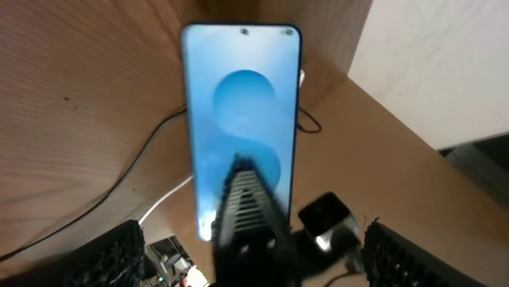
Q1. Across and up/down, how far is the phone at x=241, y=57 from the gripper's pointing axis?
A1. Left by 0.9 centimeters, then up by 5.0 centimeters

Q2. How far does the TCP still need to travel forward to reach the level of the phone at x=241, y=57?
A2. Approx. 9.4 centimeters

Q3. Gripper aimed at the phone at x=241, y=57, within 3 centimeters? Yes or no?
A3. No

